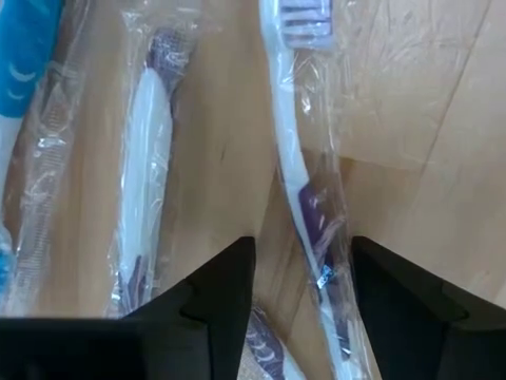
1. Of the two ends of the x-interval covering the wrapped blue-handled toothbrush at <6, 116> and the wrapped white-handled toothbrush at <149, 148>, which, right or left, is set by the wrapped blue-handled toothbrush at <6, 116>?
left
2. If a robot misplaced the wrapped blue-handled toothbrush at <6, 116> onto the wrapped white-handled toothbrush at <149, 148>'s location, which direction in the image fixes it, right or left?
left
